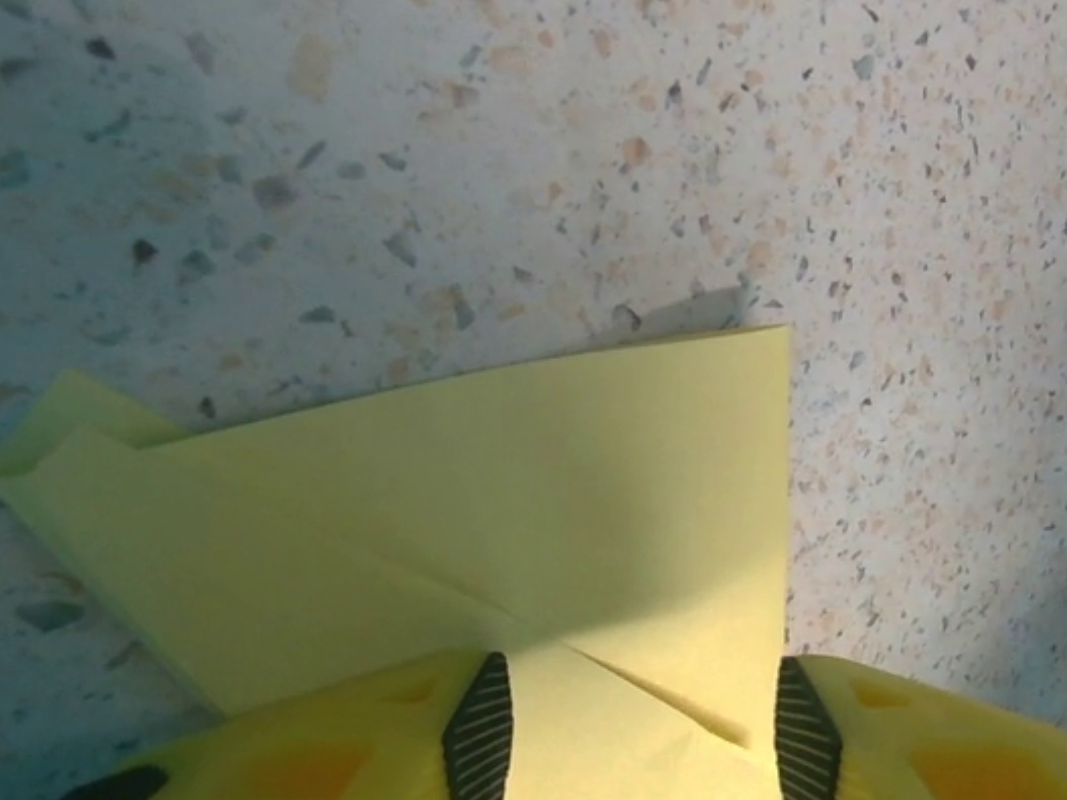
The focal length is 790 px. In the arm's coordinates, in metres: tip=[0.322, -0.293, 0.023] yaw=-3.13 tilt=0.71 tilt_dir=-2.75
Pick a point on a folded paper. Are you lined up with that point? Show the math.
Folded paper: pixel (531, 523)
Where the gripper would land if lowered straight down: (586, 648)
Gap right in the picture ≈ -0.007 m
Gap up in the picture ≈ 0.019 m
Picture right, in the arm's axes = (cos(yaw), sin(yaw)) = (cos(-3.13), sin(-3.13)) = (-1.000, -0.012)
Picture up, in the arm's axes = (-sin(yaw), cos(yaw)) = (0.012, -1.000)
Move = gap right × picture right + gap up × picture up = -0.007 × (-1.000, -0.012) + 0.019 × (0.012, -1.000) = (0.007, -0.019) m
Goal = tip + move = (0.322, -0.293) + (0.007, -0.019) = (0.329, -0.312) m
Length of the move = √(0.007² + (-0.019)²) = 0.02025 m
Lined up (within 0.02 m)? 0.02025 ≥ 0.02, so no
